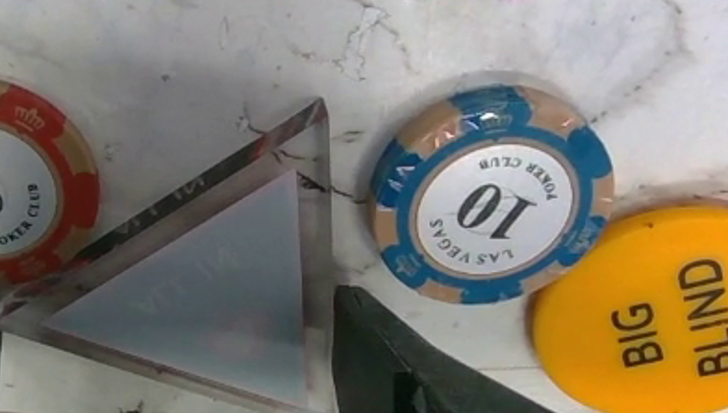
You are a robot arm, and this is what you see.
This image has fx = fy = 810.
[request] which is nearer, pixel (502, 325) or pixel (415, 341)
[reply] Pixel (415, 341)
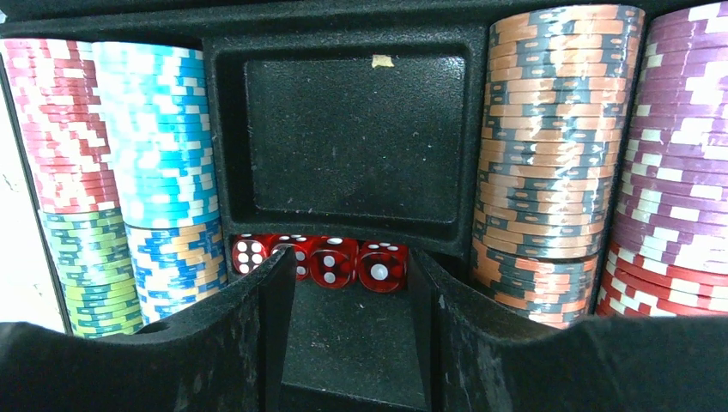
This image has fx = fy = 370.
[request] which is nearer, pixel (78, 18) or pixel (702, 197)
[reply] Pixel (702, 197)
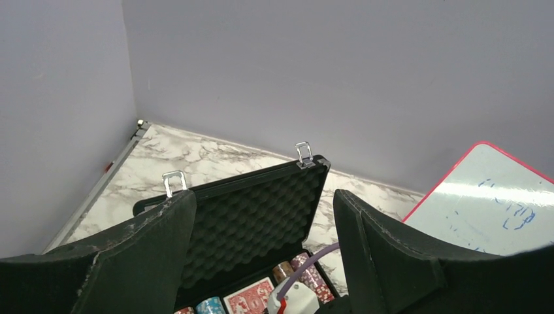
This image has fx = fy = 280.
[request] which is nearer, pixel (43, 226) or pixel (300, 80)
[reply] Pixel (43, 226)
